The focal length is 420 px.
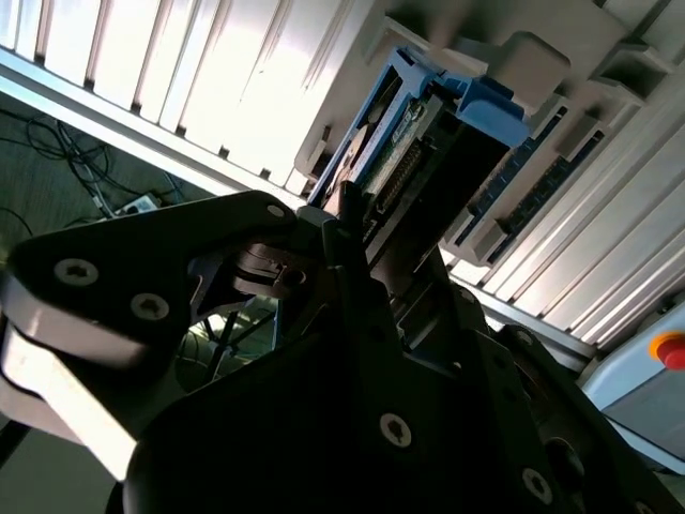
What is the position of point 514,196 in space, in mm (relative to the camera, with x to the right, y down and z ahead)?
(153, -52, 372)

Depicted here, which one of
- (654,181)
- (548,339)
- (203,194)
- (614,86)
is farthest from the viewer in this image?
(203,194)

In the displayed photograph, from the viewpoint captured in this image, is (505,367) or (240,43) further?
(240,43)

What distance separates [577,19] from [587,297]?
10.32 inches

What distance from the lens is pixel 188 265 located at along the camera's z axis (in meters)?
0.085

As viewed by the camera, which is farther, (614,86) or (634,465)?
(614,86)

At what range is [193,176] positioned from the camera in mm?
381

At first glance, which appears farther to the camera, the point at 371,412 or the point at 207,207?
the point at 207,207

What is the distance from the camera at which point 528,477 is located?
0.226ft

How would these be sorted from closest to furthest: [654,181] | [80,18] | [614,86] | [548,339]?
[614,86]
[80,18]
[654,181]
[548,339]

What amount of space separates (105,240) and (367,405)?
0.056 metres

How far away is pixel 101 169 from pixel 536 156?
129.2 centimetres

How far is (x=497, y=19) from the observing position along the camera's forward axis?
0.306 m

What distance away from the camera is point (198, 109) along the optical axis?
35.4cm

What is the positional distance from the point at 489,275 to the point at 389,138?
302 millimetres

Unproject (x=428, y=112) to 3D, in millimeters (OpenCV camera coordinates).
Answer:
(26, -43, 127)

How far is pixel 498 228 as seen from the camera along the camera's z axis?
37.6 centimetres

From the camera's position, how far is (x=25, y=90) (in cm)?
34.6

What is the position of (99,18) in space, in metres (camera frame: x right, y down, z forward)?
(-0.186, -0.181, 0.321)

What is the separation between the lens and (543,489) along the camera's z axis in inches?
2.69

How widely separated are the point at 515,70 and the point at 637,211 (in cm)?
27.2

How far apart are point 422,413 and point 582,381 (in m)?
0.474

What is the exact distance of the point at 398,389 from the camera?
7.7 cm
